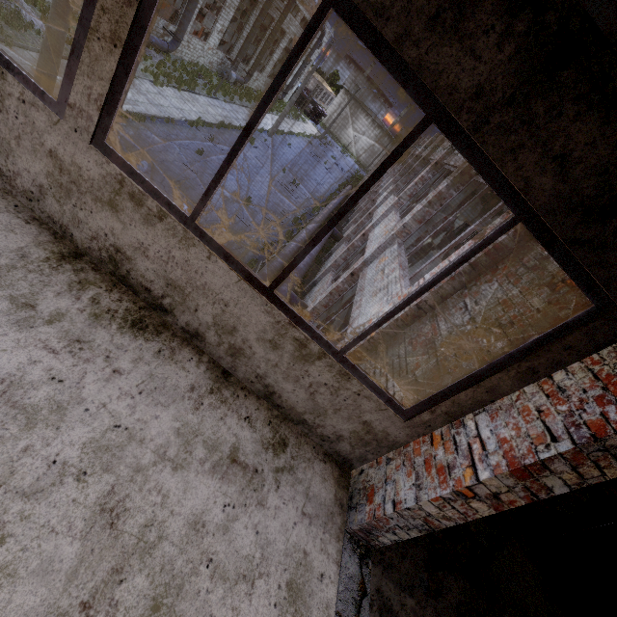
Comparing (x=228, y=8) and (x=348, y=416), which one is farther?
(x=228, y=8)

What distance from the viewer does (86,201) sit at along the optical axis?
2213 mm

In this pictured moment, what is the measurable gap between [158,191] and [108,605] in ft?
7.34

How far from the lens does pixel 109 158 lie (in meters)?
2.04

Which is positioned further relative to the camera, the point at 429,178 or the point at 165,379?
the point at 429,178

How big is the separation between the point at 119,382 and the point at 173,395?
36 cm

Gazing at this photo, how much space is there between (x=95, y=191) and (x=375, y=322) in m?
2.16

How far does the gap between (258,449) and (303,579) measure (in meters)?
0.85

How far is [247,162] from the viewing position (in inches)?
808

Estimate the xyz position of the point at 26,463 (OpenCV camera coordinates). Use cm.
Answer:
(-137, 75, 150)

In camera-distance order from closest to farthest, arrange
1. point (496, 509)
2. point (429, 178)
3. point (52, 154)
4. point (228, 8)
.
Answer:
point (496, 509)
point (52, 154)
point (429, 178)
point (228, 8)

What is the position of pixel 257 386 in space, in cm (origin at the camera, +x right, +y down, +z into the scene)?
(-44, 67, 267)

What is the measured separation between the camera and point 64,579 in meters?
1.35

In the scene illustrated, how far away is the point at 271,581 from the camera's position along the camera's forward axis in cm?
189

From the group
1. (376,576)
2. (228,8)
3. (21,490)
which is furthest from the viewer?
(228,8)

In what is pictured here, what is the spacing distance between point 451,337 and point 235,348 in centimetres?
215

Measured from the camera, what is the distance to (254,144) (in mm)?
23609

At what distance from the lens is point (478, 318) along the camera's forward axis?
119 inches

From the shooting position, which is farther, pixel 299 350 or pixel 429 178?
pixel 429 178

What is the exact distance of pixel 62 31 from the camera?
8484 mm

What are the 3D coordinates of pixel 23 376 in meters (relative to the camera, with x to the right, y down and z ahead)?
(-1.57, 0.37, 1.70)

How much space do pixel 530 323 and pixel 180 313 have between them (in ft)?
9.20

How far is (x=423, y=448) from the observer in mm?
2408
